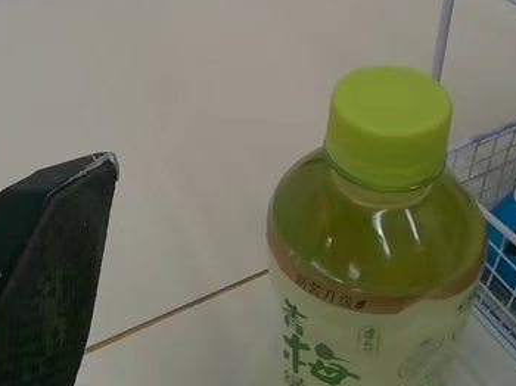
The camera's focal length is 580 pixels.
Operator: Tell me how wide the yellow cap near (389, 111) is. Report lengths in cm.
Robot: Probably around 2.7 centimetres.
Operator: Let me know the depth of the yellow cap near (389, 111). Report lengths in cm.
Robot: 13.6 centimetres.
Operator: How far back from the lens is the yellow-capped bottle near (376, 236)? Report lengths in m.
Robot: Somewhere near 0.147 metres.
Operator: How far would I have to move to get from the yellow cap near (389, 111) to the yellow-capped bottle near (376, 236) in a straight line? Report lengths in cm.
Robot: Estimated: 3.3 centimetres.
